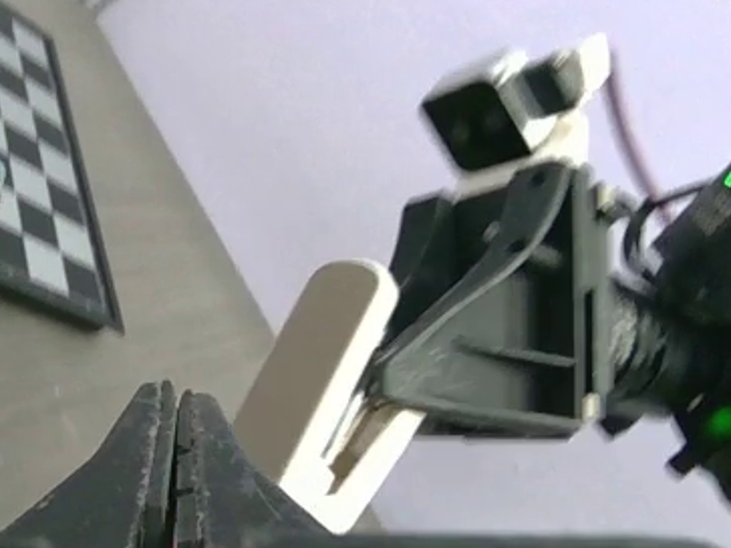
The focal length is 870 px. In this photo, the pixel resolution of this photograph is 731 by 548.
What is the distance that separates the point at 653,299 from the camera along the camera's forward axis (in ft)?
1.31

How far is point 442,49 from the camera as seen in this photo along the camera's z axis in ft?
2.81

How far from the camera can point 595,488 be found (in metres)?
0.84

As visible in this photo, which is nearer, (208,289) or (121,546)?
(121,546)

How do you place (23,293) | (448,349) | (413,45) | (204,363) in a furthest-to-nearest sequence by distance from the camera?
(413,45)
(204,363)
(23,293)
(448,349)

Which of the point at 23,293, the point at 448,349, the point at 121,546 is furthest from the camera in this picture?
the point at 23,293

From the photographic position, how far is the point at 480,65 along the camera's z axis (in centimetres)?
39.0

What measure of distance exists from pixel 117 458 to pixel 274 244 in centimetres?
80.0

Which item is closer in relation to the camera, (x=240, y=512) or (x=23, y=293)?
(x=240, y=512)

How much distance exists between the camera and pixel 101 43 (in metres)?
0.90

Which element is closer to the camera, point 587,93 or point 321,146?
point 587,93

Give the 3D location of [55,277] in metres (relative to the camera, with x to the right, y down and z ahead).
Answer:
(-0.204, 0.002, 0.547)

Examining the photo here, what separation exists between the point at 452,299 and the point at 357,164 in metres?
0.59

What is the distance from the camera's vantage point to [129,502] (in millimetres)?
89

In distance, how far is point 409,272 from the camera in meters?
0.36

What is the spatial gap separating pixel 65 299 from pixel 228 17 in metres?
0.46

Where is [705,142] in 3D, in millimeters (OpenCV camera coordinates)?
(279, -110, 807)

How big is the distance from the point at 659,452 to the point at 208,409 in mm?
763

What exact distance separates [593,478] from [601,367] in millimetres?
545

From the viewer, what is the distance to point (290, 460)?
0.24 metres

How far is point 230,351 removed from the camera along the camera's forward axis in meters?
0.77

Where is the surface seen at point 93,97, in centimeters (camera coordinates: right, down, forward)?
(-25.9, -16.9, 80.3)

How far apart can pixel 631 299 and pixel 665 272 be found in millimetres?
27
